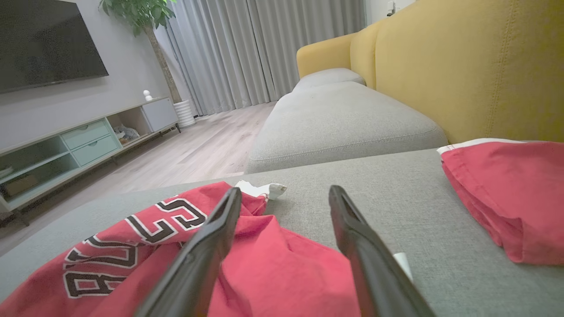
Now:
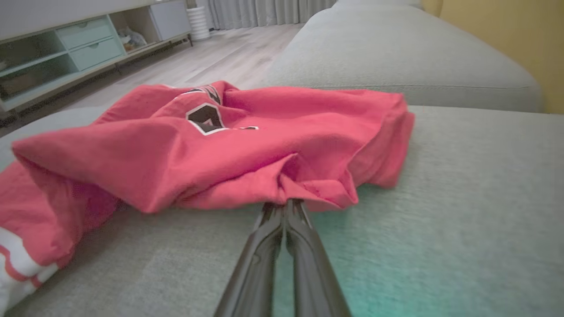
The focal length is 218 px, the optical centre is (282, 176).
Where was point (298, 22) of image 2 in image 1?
[269, 101]
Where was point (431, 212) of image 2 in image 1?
hidden
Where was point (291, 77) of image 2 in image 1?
[268, 151]
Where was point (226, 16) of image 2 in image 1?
[207, 104]
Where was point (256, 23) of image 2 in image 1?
[234, 107]
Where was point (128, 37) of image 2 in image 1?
[122, 132]
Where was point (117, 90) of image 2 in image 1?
[114, 179]
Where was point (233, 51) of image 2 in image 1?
[217, 131]
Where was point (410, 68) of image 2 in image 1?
[348, 133]
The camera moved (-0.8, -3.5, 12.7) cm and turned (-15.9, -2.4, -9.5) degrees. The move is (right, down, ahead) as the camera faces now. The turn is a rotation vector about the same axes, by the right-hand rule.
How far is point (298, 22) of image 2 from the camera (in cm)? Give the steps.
Same point in image 1: (269, 101)
Lens distortion: small
Without the rotation = (269, 101) rotated by (15.9, 2.4, 9.5) degrees = (297, 24)
Shift in y = 24 - 22 = 2 px, too small to triangulate
Depth ≈ 297.0 cm
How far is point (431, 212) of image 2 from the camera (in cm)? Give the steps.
Same point in image 1: hidden, so can't triangulate
Depth ≈ 12.9 cm
